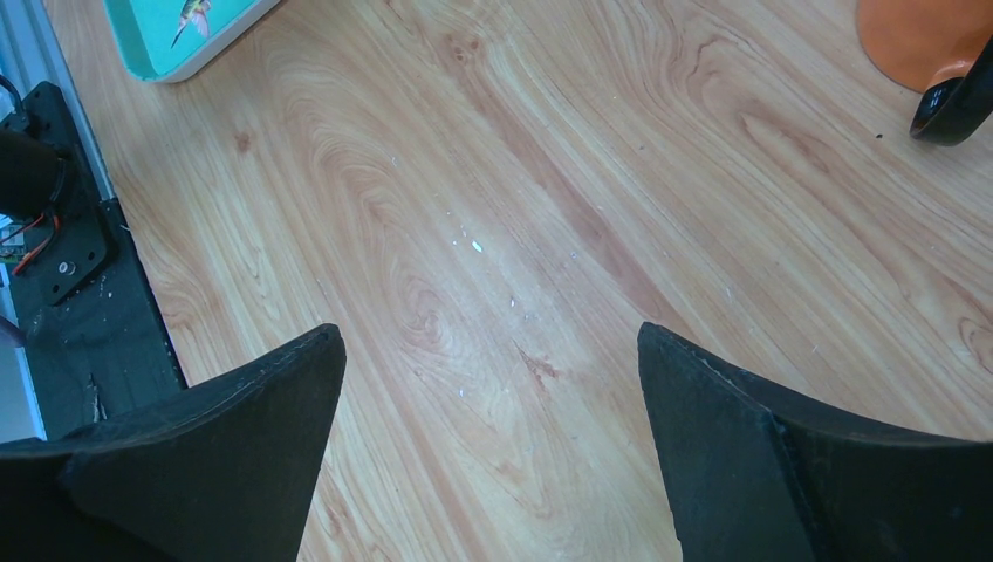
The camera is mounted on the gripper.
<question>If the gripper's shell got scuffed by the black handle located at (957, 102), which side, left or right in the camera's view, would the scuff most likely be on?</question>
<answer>right</answer>
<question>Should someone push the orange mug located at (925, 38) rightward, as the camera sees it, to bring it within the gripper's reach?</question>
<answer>no</answer>
